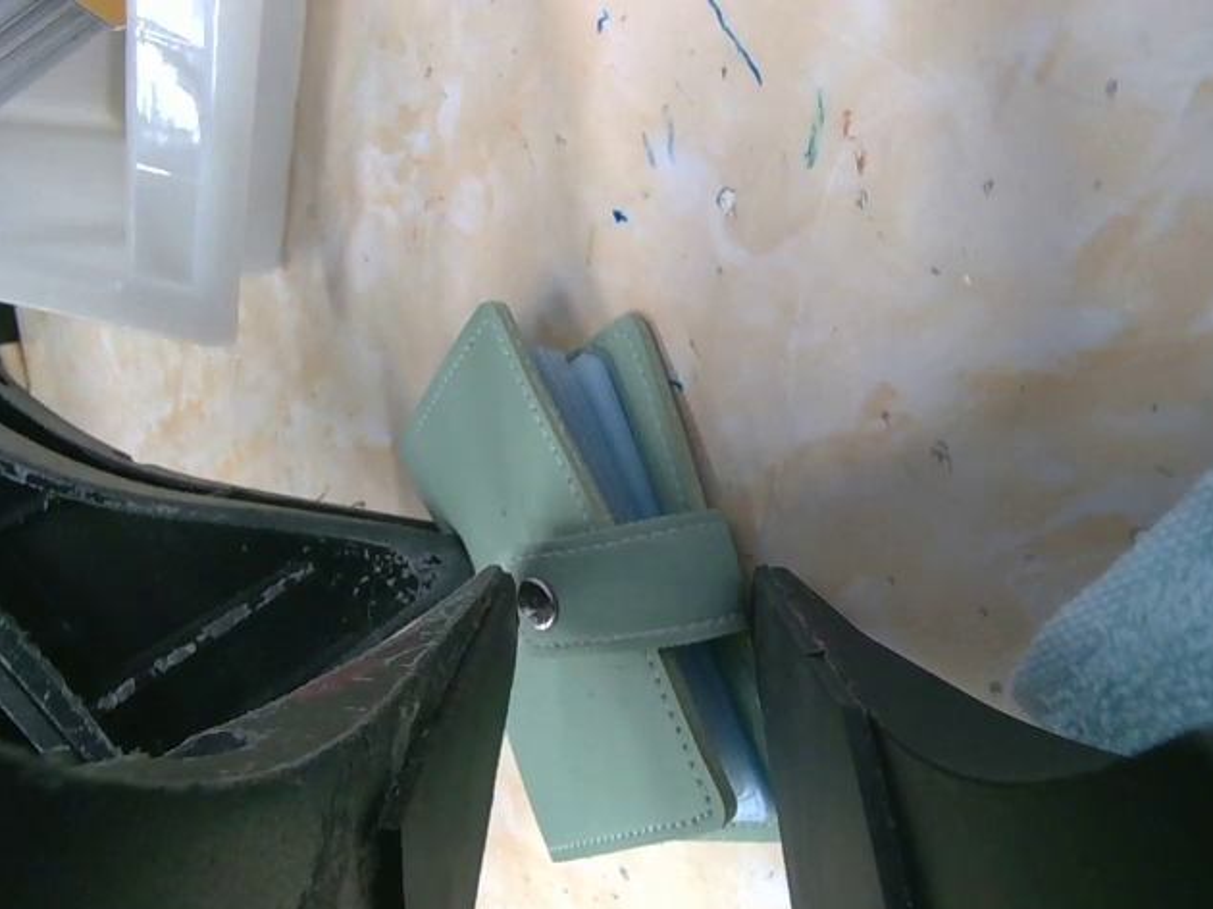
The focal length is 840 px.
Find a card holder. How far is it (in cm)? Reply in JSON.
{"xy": [634, 717], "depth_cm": 15.2}
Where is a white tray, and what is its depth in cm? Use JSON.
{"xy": [97, 210], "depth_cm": 24.8}
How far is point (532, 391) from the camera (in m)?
0.16
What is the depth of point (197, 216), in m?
0.21
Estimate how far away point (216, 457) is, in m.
0.32
